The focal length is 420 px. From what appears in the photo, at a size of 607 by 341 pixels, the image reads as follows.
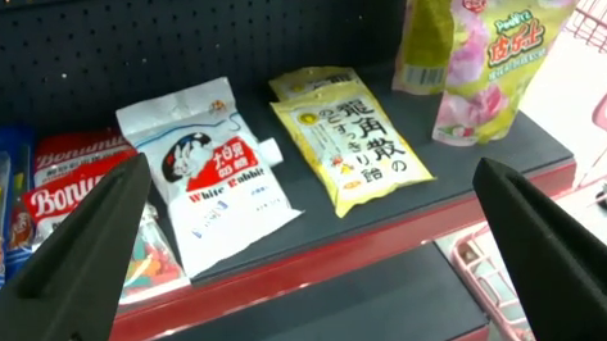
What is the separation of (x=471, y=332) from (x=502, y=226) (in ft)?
2.59

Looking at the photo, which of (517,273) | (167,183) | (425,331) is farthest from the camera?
(425,331)

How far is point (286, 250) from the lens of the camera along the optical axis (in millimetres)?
435

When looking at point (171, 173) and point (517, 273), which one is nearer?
point (517, 273)

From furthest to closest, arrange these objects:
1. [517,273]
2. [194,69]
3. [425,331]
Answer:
1. [425,331]
2. [194,69]
3. [517,273]

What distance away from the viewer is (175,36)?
1.716 feet

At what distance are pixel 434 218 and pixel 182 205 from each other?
0.29 m

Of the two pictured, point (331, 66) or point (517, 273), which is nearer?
point (517, 273)

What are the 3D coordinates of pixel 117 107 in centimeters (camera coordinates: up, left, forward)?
(8.4, 24.7, 54.9)

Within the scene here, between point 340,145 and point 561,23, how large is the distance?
0.29 meters

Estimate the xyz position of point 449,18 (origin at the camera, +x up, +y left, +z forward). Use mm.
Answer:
(194, -186, 554)

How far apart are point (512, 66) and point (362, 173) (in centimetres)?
22.0

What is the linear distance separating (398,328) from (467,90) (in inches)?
18.90

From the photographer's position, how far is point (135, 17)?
488 millimetres

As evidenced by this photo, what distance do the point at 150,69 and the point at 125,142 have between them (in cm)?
10.3

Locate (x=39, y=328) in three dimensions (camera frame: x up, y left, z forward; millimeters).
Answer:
(-27, 45, 68)

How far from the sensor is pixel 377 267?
0.87 metres

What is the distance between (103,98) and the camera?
0.53 metres

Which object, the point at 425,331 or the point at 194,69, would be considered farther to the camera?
the point at 425,331

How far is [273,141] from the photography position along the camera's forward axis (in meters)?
0.50

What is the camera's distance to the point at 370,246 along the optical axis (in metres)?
0.47

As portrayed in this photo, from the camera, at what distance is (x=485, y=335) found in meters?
0.83

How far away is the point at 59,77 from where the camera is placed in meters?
0.49
